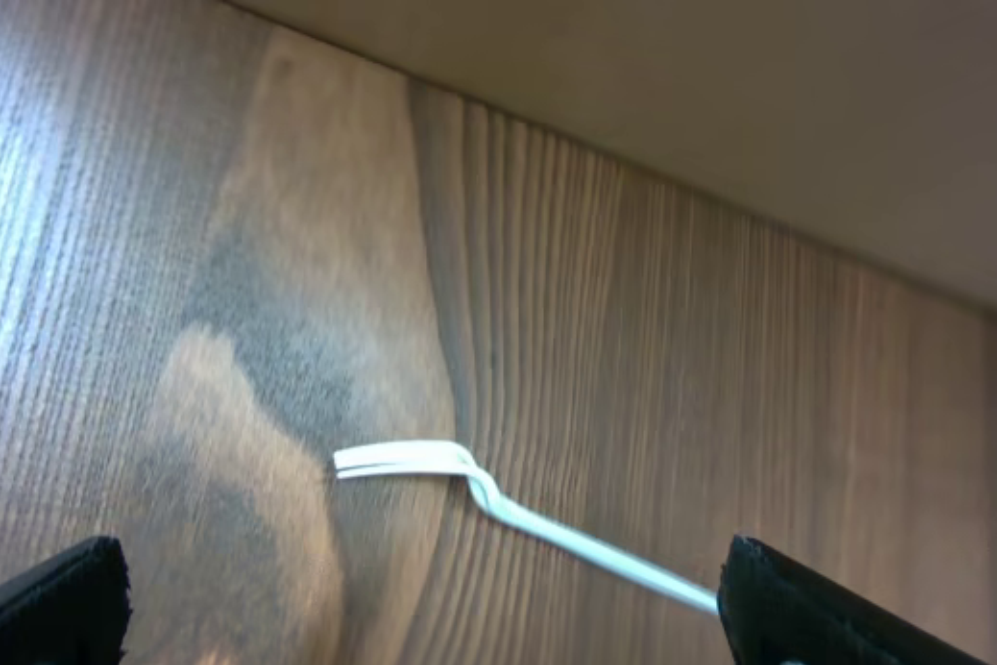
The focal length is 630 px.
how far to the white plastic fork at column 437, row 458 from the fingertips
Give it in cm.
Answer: 12.0 cm
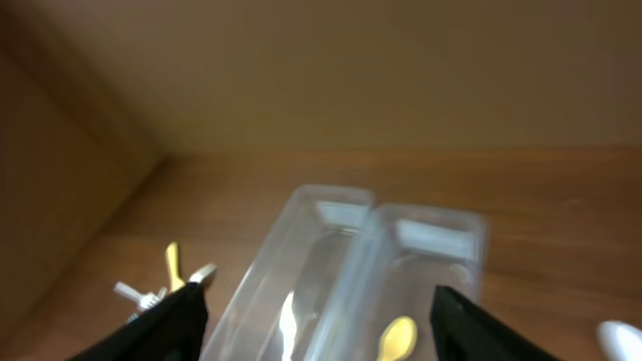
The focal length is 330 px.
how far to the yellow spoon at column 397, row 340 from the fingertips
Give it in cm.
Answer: 33.8 cm
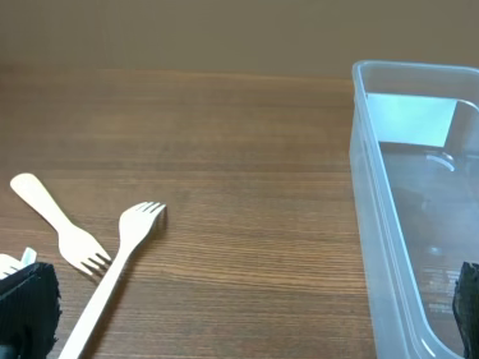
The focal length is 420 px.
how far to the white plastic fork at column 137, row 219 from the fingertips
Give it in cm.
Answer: 26.0 cm
